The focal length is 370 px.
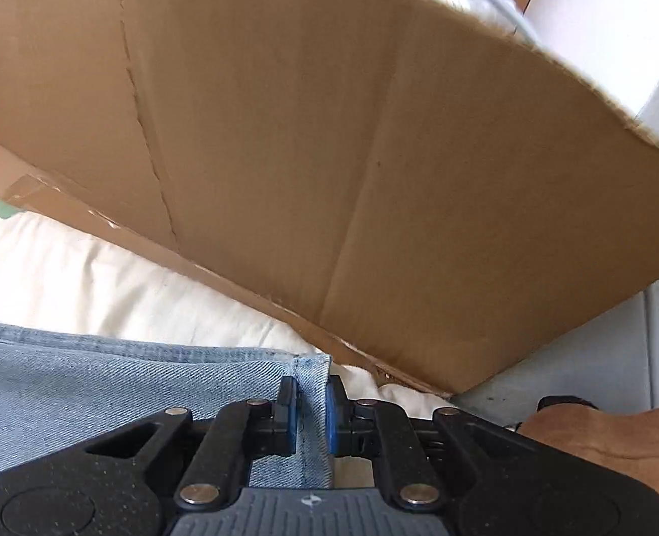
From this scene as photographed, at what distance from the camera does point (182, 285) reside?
0.237m

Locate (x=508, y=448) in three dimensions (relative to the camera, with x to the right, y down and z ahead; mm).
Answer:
(43, 42, 74)

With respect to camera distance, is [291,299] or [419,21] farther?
[291,299]

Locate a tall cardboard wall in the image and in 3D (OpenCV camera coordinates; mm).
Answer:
(342, 157), at (5, -40, 131)

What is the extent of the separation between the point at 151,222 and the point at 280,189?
0.417 ft

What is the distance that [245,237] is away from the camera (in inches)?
7.87

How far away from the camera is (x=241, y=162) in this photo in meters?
0.156

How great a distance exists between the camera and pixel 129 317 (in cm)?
22.3

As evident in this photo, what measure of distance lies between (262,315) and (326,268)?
0.071 m

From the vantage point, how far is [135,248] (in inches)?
9.81

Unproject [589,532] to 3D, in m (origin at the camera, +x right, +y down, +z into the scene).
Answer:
(0.045, 0.043, 0.039)

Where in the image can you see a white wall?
[619, 16]

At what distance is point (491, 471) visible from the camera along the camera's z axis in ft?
0.198

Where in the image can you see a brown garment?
(619, 454)

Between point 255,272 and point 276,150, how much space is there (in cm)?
9.9

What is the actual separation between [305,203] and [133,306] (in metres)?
0.149

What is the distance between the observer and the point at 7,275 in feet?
0.681

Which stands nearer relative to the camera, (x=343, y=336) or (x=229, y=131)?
(x=229, y=131)

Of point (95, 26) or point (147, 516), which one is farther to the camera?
point (95, 26)

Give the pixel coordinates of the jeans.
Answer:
[66, 393]

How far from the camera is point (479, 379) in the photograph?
0.676 ft
